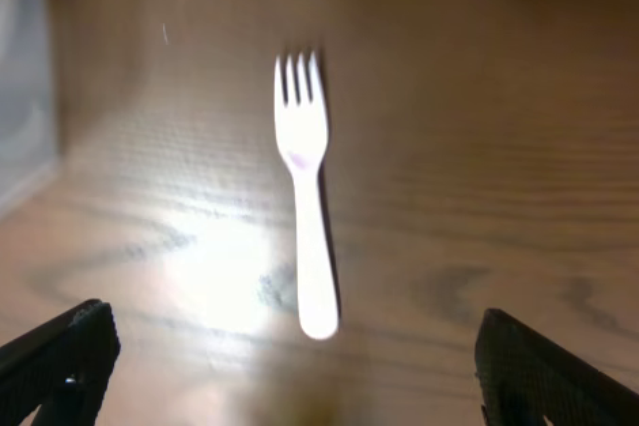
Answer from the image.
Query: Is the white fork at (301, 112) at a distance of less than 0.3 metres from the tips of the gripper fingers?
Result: Yep
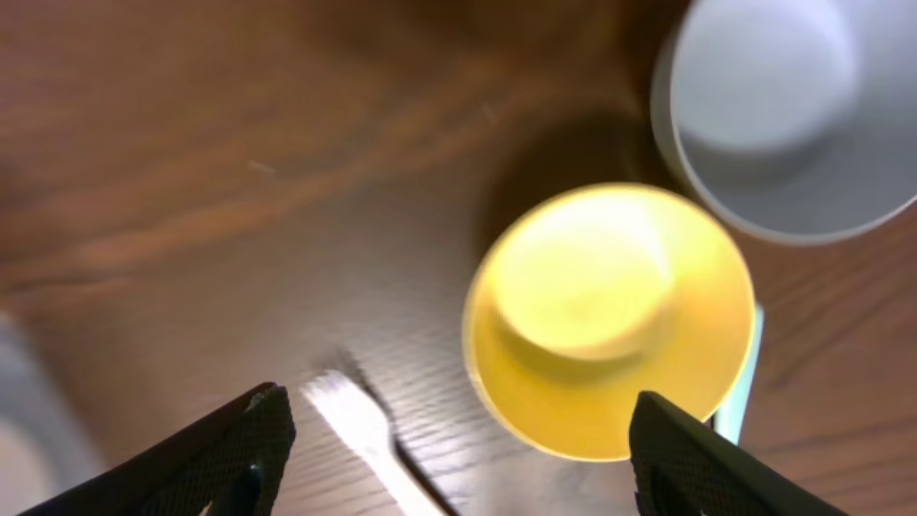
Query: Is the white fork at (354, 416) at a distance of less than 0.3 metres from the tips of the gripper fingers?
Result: Yep
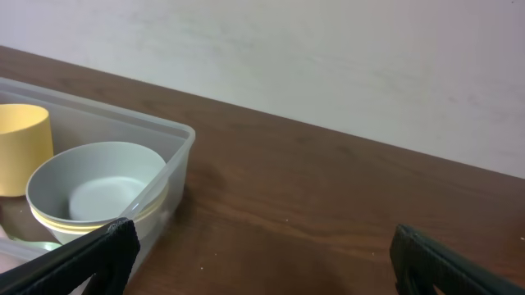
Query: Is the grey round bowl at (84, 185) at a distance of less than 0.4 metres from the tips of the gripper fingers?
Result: Yep
